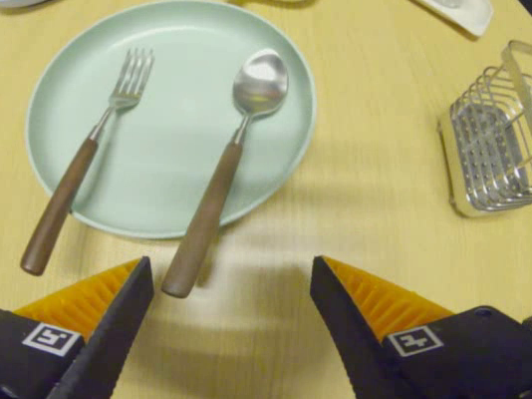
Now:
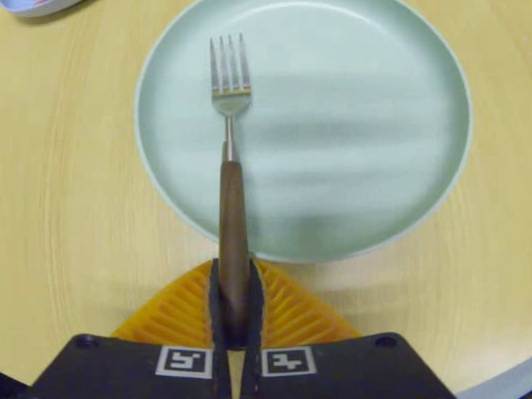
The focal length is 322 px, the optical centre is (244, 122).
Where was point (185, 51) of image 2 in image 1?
[91, 50]
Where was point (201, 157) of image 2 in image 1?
[71, 130]
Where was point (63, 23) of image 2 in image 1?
[26, 17]
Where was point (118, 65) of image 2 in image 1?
[47, 56]
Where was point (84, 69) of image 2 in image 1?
[24, 56]
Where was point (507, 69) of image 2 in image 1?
[393, 97]
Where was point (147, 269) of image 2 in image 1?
[11, 213]
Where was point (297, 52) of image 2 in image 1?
[175, 61]
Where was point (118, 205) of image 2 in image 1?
[8, 160]
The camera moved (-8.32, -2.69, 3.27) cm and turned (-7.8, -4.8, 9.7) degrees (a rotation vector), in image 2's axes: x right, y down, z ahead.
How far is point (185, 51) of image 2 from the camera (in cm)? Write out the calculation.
Match in image 1: (91, 50)
Lens distortion: too large to triangulate
Estimated depth ≈ 21.5 cm
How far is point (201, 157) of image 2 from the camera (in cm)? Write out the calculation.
Match in image 1: (71, 130)
Lens distortion: too large to triangulate
Estimated depth ≈ 19.1 cm
